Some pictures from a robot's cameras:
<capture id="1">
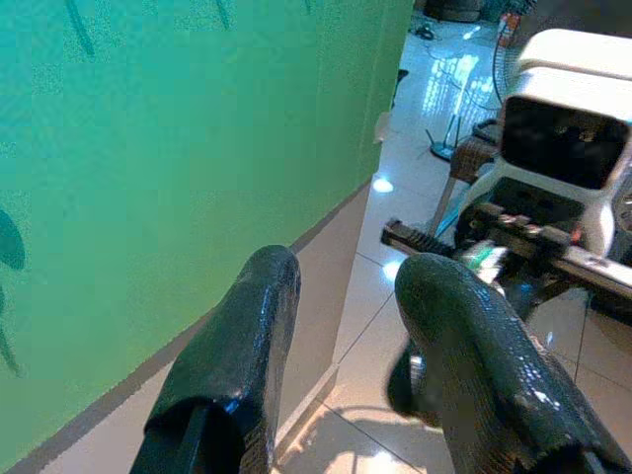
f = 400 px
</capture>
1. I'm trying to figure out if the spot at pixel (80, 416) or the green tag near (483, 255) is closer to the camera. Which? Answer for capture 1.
The green tag near (483, 255).
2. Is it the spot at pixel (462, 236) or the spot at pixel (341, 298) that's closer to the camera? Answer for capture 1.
The spot at pixel (462, 236).
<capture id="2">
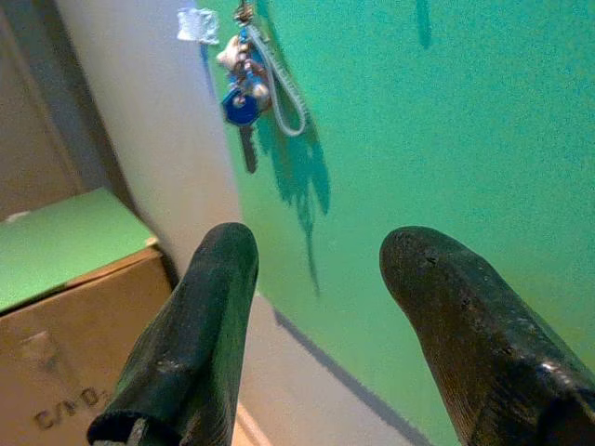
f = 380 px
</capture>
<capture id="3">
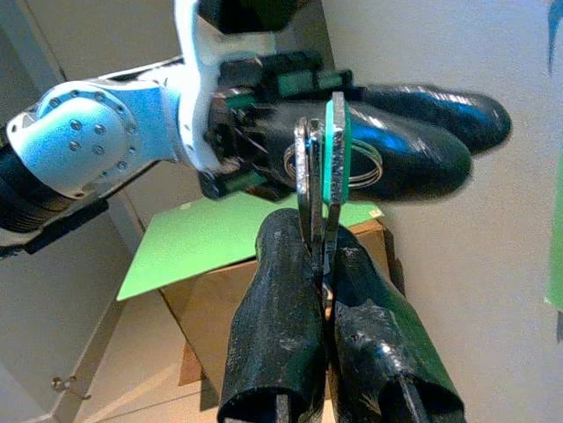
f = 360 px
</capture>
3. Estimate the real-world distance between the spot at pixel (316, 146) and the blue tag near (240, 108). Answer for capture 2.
Approx. 1.9 inches.
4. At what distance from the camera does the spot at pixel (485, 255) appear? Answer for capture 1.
Approx. 6.3 inches.
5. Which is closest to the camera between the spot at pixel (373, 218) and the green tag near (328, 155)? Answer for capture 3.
The green tag near (328, 155).
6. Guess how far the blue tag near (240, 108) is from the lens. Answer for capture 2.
Approx. 8.4 inches.
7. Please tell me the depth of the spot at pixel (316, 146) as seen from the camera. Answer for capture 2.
Approx. 8.7 inches.
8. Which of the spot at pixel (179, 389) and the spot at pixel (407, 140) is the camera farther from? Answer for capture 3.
The spot at pixel (179, 389).
